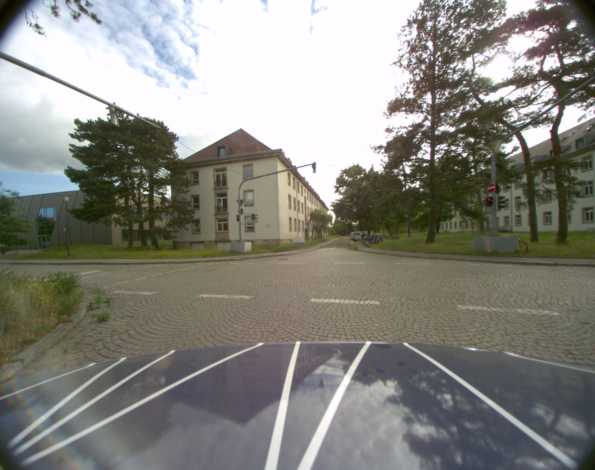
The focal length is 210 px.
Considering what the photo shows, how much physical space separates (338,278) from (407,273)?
2.93 meters

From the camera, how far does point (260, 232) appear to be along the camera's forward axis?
2765 cm

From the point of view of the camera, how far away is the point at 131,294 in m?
6.47

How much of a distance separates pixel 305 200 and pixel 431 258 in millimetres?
31604

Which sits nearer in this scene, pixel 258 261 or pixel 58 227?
pixel 258 261

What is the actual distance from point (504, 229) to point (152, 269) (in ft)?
197

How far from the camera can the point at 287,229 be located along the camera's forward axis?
30124 millimetres

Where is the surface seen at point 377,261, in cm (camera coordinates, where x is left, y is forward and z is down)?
(-468, 1242, 144)

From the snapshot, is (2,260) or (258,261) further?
(2,260)

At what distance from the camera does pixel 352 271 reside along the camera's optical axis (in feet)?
30.4

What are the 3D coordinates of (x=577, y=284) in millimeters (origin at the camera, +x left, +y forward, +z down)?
(-8058, 6034, 1375)

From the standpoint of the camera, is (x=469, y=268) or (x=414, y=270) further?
(x=469, y=268)

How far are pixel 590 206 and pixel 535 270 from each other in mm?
35108

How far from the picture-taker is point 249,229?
28491 millimetres

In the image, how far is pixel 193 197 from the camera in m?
30.2

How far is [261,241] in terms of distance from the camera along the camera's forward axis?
1087 inches

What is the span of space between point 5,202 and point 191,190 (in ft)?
57.3

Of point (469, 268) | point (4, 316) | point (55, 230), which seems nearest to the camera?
point (4, 316)

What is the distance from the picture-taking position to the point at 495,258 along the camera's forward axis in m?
11.5

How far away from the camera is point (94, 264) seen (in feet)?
47.8

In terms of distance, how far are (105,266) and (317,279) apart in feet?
50.5

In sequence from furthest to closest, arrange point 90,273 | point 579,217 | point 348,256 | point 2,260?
point 579,217 → point 2,260 → point 348,256 → point 90,273

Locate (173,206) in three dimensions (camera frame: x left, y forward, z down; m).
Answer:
(14.07, 23.53, -3.46)
